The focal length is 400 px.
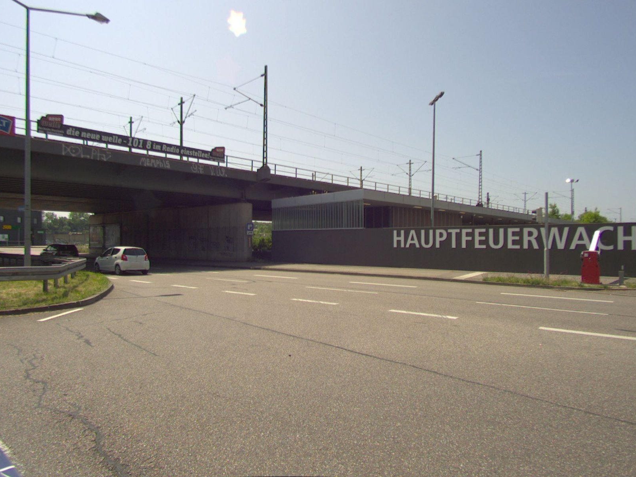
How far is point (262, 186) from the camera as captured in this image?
3459 centimetres

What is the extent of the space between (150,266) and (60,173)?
32.7ft

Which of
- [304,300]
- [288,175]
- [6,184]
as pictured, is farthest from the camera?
[288,175]

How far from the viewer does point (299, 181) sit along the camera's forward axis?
120 ft

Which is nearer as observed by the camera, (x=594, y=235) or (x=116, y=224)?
(x=594, y=235)

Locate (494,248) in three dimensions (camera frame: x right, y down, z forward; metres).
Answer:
(9.18, 0.52, 21.47)

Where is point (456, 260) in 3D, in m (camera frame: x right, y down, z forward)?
(7.65, 1.18, 22.62)

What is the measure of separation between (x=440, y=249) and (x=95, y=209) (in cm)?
3413

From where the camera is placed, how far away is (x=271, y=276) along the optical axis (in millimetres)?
22380

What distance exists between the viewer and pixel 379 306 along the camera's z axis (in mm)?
10355

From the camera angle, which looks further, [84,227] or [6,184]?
[84,227]

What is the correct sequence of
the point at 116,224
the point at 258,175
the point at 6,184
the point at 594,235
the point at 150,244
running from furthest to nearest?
the point at 116,224
the point at 150,244
the point at 258,175
the point at 6,184
the point at 594,235

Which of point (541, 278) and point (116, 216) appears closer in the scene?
point (541, 278)

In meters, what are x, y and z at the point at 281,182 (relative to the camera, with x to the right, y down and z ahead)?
(-3.15, -4.62, 33.50)

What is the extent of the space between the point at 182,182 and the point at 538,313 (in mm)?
25414

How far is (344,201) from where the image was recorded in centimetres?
2699

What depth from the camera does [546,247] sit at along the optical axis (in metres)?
20.1

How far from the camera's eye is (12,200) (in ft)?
102

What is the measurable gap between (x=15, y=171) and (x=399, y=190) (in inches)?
1457

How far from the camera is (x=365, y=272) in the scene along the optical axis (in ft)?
76.2

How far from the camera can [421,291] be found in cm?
1478

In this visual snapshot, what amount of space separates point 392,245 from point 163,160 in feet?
54.0

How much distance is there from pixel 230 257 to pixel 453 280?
19.6 metres
